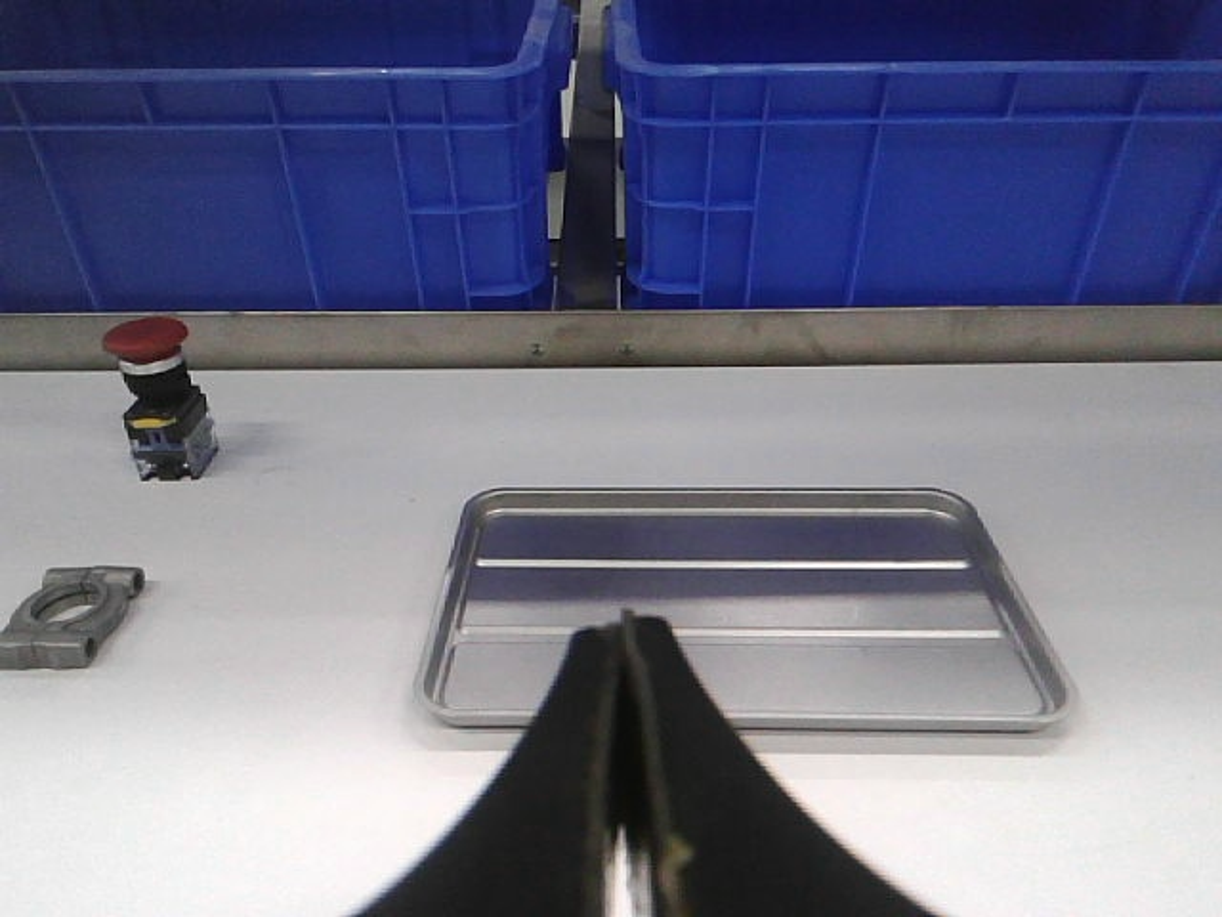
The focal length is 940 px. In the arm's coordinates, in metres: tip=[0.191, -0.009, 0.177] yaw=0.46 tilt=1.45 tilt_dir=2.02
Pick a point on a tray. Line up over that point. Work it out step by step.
Tray: pixel (825, 610)
Where the gripper would land: below the image
Error right in the image ≈ 0.086 m
Error up in the image ≈ 0.224 m
Image right, in the arm's axes = (cos(yaw), sin(yaw)) = (cos(0.46), sin(0.46)) = (0.896, 0.444)
Image up, in the arm's axes = (-sin(yaw), cos(yaw)) = (-0.444, 0.896)
Move = error right × image right + error up × image up = 0.086 × (0.896, 0.444) + 0.224 × (-0.444, 0.896) = (-0.022, 0.239) m
New position = tip + move = (0.191, -0.009) + (-0.022, 0.239) = (0.169, 0.230) m
Distance to move = √((-0.022)² + 0.239²) = 0.240 m
Lined up to begin with (within 0.02 m)? 0.240 ≥ 0.02, so no
